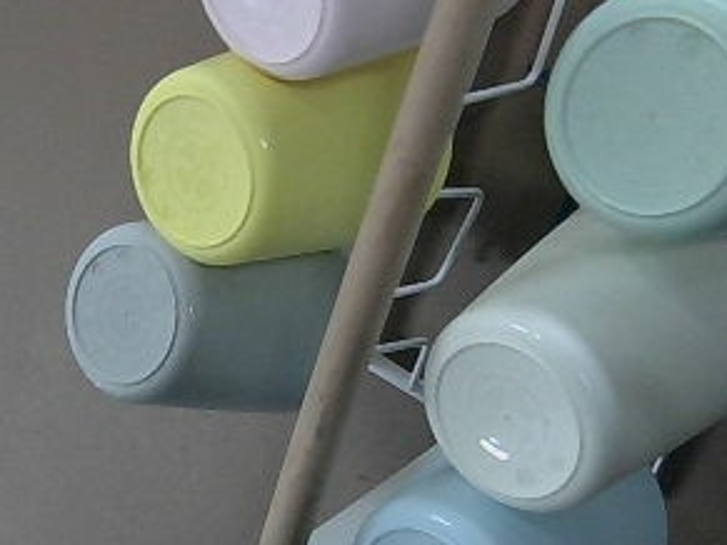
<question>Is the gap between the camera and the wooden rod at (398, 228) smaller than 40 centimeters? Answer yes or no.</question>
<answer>yes</answer>
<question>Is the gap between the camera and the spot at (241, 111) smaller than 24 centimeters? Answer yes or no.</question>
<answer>no</answer>
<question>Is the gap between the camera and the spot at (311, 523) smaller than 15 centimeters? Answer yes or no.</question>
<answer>no</answer>
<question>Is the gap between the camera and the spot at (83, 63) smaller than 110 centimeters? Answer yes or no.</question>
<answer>yes</answer>
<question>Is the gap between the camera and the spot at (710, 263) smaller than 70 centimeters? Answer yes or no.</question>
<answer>yes</answer>
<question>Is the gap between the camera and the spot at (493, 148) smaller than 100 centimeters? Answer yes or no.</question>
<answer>yes</answer>
